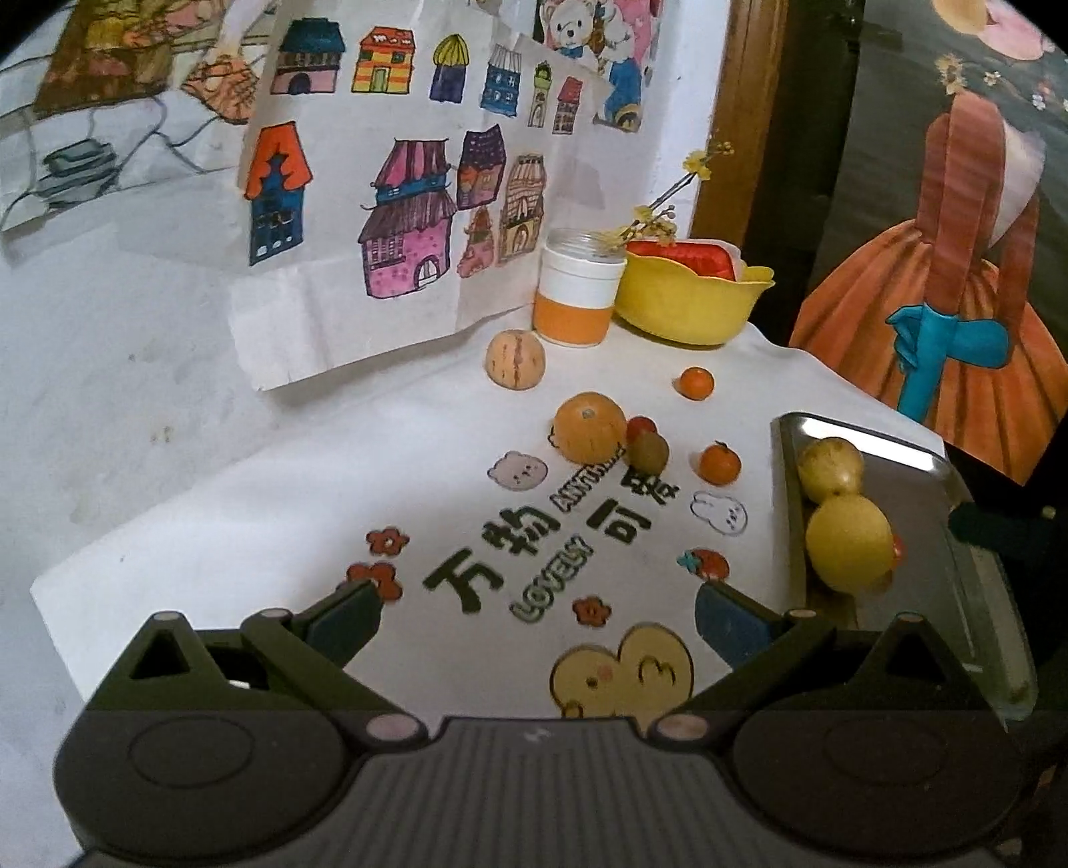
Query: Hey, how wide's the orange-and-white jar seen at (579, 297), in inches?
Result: 3.0 in
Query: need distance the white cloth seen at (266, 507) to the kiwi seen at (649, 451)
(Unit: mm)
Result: 235 mm
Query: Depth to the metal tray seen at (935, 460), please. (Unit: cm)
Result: 36.9 cm
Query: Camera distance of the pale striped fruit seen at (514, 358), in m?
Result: 0.375 m
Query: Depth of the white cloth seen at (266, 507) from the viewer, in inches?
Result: 9.5 in
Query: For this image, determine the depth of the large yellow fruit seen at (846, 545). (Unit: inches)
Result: 9.2 in
